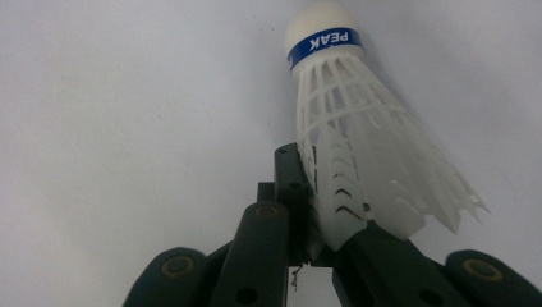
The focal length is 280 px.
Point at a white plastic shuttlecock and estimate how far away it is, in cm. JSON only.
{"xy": [382, 175], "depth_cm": 6.7}
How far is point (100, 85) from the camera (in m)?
0.124
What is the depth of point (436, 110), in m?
0.122
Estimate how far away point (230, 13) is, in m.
0.117
